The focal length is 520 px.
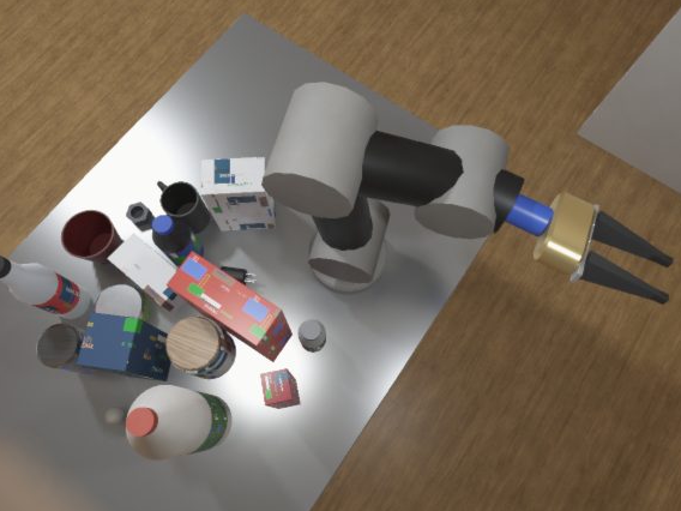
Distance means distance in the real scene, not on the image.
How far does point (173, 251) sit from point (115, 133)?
3.985 ft

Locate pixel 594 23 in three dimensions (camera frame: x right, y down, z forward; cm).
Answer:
(100.1, -91.6, 204.4)

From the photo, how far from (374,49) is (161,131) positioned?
120.1 cm

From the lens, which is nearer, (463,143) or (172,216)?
(463,143)

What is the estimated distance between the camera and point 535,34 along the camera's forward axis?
2.023 metres

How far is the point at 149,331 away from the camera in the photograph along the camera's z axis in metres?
0.778

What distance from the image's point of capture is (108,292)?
2.947ft

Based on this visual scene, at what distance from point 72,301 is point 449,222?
0.624m

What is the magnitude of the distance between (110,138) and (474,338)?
142.6 cm

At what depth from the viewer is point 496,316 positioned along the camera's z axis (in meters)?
1.684

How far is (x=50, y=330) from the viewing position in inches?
31.12

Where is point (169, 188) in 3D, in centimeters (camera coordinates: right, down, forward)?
(-29.6, -11.5, 90.7)

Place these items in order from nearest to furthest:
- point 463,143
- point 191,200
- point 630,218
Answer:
1. point 463,143
2. point 191,200
3. point 630,218

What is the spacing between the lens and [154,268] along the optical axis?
874 millimetres

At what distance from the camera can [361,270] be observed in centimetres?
80.4

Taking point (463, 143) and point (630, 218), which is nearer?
point (463, 143)

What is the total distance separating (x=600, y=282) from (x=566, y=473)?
1.116 metres

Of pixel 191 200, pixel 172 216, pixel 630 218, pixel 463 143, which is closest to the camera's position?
pixel 463 143

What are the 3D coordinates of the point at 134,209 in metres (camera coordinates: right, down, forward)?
(-0.380, -0.086, 0.969)

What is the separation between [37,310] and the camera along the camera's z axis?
0.922 metres

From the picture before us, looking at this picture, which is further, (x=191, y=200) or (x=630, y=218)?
(x=630, y=218)

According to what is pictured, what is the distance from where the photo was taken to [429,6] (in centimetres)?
205.6

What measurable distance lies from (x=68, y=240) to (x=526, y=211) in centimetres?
74.0
